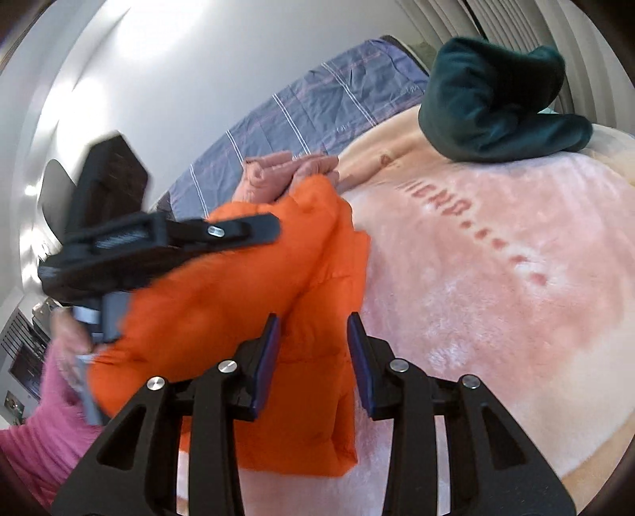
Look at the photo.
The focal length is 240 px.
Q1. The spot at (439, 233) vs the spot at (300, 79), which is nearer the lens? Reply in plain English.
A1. The closer one is the spot at (439, 233).

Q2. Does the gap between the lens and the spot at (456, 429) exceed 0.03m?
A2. yes

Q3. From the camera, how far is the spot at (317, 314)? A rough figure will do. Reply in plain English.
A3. Maybe 0.14m.

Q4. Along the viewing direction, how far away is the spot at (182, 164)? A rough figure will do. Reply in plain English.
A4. Roughly 1.25m.

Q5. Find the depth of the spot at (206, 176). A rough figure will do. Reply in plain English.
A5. I'd say 1.18m.

